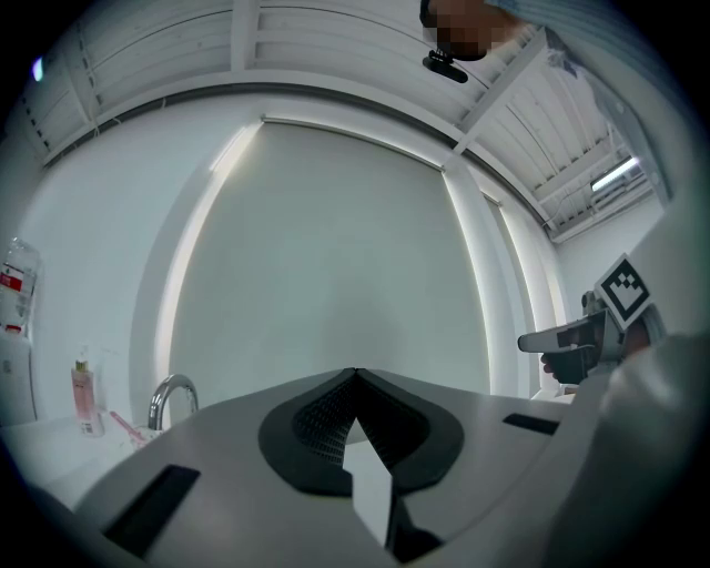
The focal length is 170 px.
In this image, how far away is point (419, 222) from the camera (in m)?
0.932

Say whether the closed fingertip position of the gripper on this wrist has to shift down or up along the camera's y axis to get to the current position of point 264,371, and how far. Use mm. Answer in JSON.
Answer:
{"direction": "down", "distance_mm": 228}

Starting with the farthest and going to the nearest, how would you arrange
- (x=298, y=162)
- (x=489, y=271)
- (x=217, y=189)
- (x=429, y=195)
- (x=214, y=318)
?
(x=429, y=195) → (x=489, y=271) → (x=298, y=162) → (x=217, y=189) → (x=214, y=318)

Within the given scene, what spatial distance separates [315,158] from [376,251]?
0.706 metres

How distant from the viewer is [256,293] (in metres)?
0.540

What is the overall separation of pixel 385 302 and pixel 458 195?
1180 millimetres

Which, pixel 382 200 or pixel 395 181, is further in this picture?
pixel 395 181

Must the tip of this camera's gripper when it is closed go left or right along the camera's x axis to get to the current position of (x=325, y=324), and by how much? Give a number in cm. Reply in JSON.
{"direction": "left", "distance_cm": 11.5}

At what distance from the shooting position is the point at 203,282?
48.4 centimetres

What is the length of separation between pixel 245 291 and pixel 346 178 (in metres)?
0.796

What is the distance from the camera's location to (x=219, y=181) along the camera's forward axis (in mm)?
611

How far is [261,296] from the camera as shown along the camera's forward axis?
0.542m

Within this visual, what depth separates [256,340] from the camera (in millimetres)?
493

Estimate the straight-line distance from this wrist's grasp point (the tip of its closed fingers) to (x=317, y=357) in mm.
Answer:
489

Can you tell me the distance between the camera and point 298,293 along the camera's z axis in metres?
0.588

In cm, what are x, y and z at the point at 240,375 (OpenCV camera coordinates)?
(-37.2, 29.4, 43.8)

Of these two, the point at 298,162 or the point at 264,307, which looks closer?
the point at 264,307

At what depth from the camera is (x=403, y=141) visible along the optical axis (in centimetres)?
112.4

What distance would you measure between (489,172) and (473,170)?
1.506 ft

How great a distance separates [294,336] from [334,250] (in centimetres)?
37.6

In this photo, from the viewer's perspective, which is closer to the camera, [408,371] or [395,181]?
[408,371]

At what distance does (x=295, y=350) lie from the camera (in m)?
0.523

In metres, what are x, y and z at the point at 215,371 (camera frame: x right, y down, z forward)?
(-0.454, 0.282, 0.414)

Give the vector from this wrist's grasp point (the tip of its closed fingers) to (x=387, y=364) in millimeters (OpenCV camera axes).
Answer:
(115, 254, 492)

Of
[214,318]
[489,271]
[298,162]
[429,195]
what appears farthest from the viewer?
[429,195]

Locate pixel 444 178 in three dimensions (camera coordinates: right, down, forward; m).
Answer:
(0.816, -0.984, 1.286)

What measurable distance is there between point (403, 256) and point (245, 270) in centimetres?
69.0
